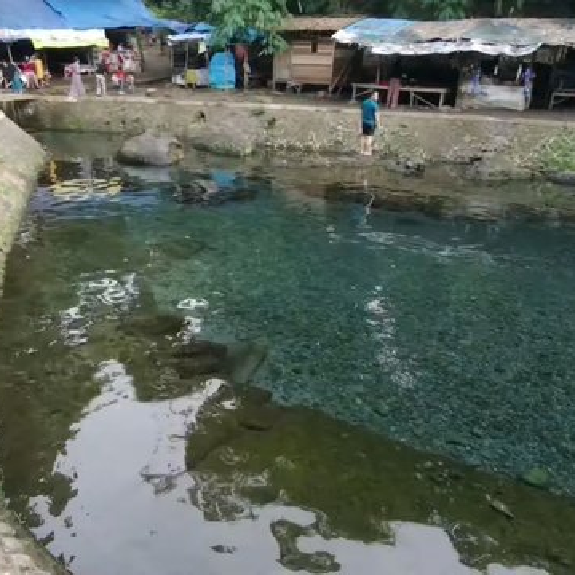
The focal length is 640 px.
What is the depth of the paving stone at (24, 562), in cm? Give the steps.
Edge pixels: (11, 555), (37, 569)
True size ≈ 32.1 cm
Size in the image = sqrt((37 - 11)^2 + (569 - 555)^2) = 30 px
Depth = focal length * true size / size in the image = 640 * 32.1 / 30 = 684.8 cm
